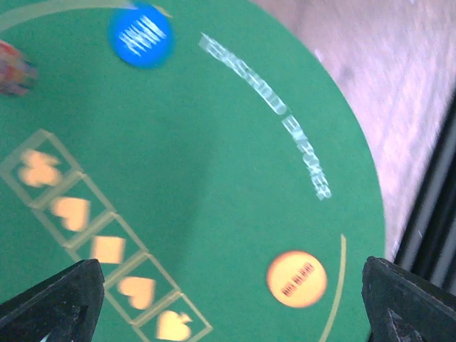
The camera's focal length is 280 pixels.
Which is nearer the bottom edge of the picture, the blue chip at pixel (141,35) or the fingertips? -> the fingertips
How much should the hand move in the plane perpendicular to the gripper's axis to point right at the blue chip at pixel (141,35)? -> 3 inches to the left; 3 inches up
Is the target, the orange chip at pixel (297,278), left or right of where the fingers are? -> right
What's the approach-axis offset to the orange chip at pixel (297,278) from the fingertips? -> 4 inches
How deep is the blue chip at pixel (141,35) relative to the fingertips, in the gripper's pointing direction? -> 7 inches
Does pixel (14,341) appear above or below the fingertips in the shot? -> below
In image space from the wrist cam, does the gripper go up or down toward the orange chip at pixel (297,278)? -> down
